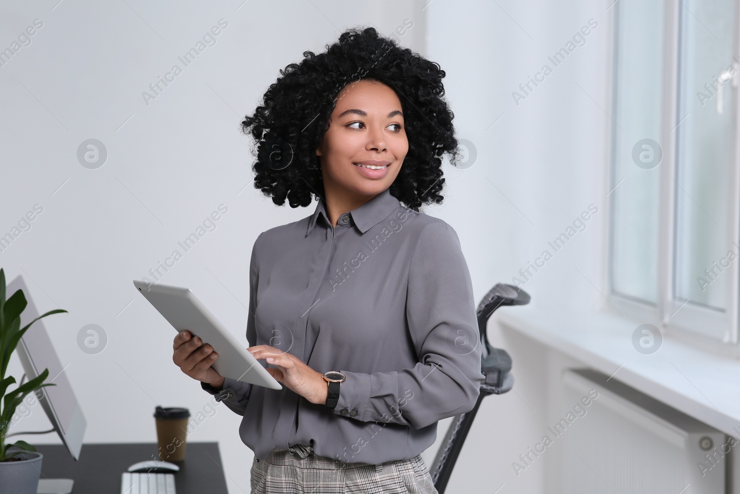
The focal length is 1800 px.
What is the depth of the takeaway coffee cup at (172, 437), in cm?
319.6
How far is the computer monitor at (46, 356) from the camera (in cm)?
301.7
